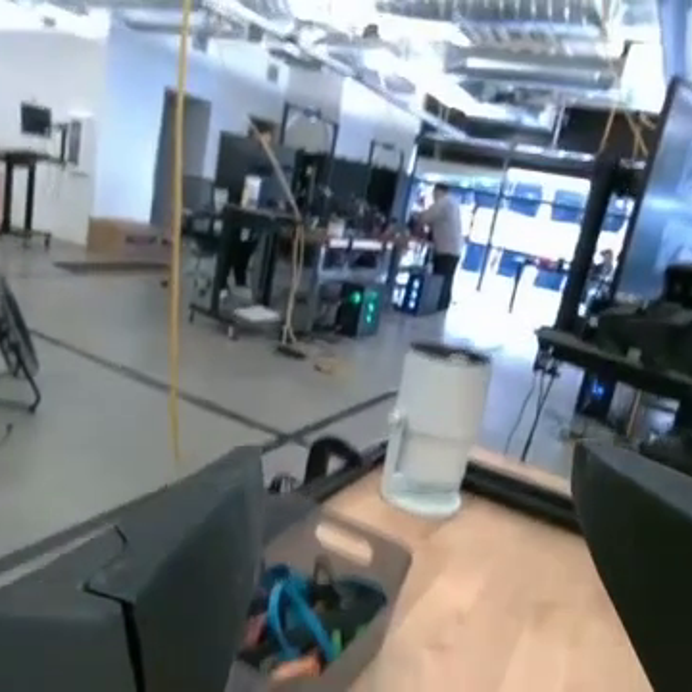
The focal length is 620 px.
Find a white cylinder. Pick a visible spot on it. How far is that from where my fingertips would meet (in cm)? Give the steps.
Where the fingertips would meet: at (414, 461), depth ≈ 11.0 cm
White cylinder: at (448, 371), depth ≈ 69.6 cm
Ahead = object depth − fingertip depth = 69.6 − 11.0 = 58.6 cm
Right of the fingertips ≈ 9.2 cm
Down from the fingertips ≈ 0.3 cm
Distance = √(ahead² + right² + down²) = √(58.6² + 9.2² + 0.3²) = 59.3 cm
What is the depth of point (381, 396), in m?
4.050
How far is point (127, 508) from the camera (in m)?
2.192
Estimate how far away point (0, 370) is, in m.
3.206
